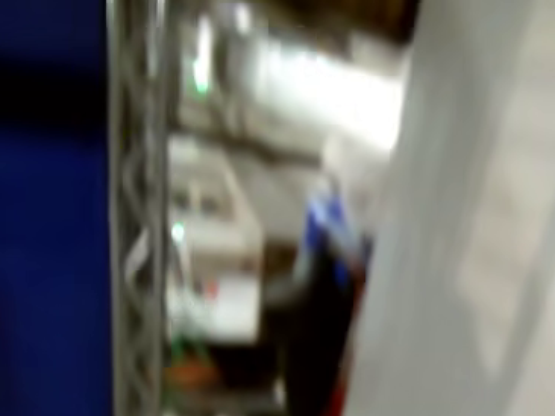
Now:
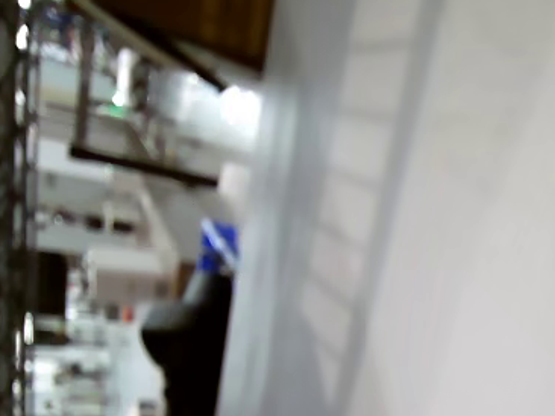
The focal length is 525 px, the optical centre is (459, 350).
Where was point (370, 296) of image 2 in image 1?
[551, 268]
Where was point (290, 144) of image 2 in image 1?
[446, 121]
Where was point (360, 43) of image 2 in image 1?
[545, 11]
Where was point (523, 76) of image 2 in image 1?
out of view
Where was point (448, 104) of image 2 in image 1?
out of view
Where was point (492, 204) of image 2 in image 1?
out of view
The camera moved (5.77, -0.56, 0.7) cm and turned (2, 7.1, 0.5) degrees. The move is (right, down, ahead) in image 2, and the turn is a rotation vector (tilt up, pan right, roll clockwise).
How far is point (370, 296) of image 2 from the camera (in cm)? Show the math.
Same point in image 1: (551, 268)
Lens distortion: small
With the camera's turn undone = (551, 268) rotated by (-2, -7.1, -0.5) degrees = (484, 287)
Disparity in x = 484 - 370 = 114 px
Pixels from centre = 484 - 459 = 25 px
Depth = (focal length * move right - pixels from centre * move ahead) / disparity = (525 * 5.77 - 25 * 0.7) / 114 = (3029.25 - 17.5) / 114 = 3011.75 / 114 = 26.4 cm
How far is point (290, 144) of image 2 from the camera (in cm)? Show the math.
Same point in image 1: (446, 121)
Lens distortion: small
With the camera's turn undone = (446, 121) rotated by (-2, -7.1, -0.5) degrees = (379, 141)
Disparity in x = 379 - 290 = 89 px
Pixels from centre = 379 - 459 = -80 px
Depth = (focal length * move right - pixels from centre * move ahead) / disparity = (525 * 5.77 - (-80) * 0.7) / 89 = (3029.25 - (-56)) / 89 = 3085.25 / 89 = 34.7 cm
